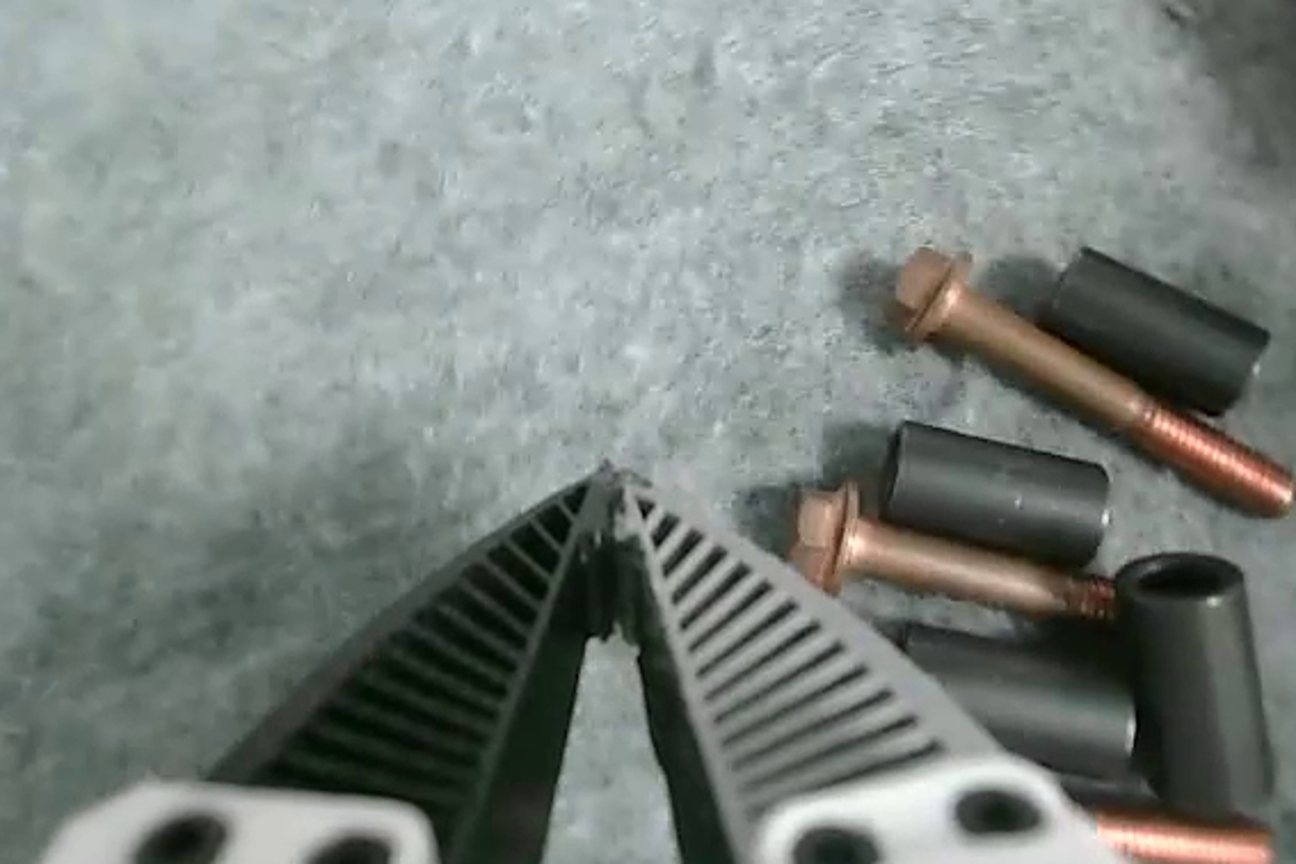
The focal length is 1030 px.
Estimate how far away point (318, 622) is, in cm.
17.8
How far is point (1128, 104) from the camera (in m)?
0.207
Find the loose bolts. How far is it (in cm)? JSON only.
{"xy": [1082, 380], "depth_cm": 17.6}
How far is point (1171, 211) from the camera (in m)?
0.197
